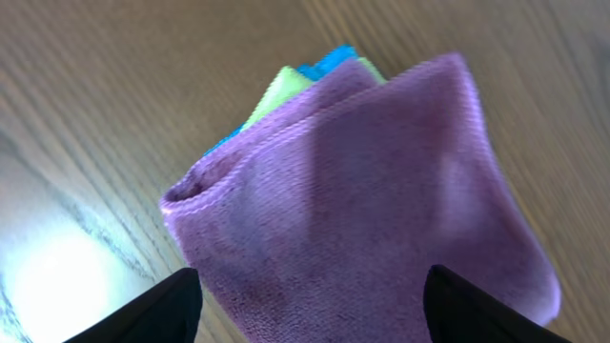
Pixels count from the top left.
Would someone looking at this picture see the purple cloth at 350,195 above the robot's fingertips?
Yes.
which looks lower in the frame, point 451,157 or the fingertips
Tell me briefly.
The fingertips are lower in the frame.
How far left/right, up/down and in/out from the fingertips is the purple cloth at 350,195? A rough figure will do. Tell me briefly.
2 cm right, 1 cm up and 4 cm forward, gripper frame.
